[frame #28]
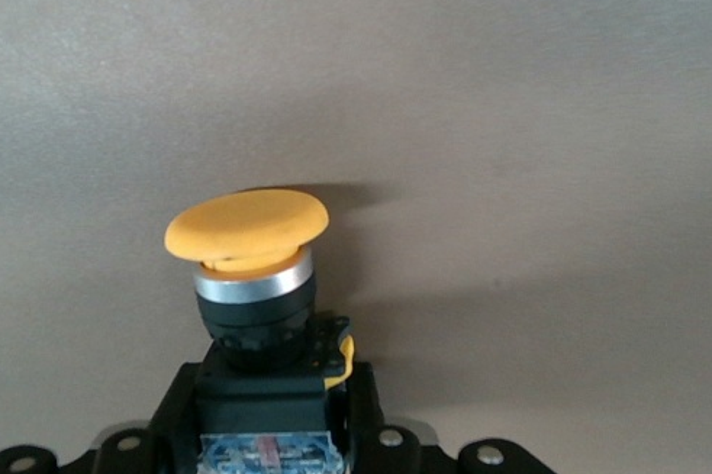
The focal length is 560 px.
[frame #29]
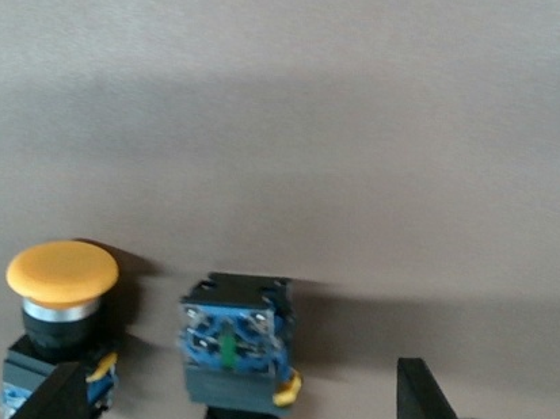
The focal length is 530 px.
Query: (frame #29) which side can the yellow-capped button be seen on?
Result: left
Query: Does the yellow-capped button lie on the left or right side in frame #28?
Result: left
